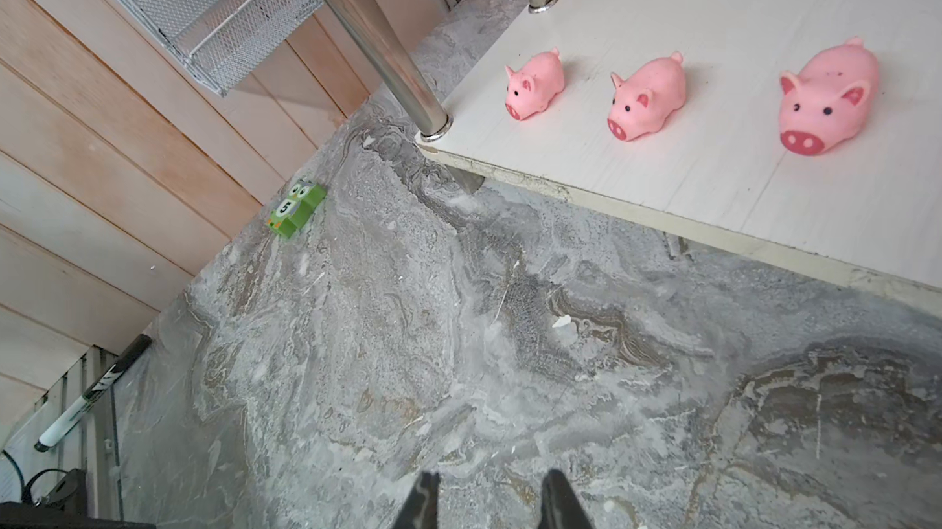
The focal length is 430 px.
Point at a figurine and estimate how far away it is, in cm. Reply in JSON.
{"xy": [827, 96], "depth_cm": 18.0}
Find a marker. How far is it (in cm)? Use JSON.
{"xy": [72, 417], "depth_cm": 49.6}
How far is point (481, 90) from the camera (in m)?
0.37
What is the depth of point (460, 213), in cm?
39.7
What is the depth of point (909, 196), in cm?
16.9
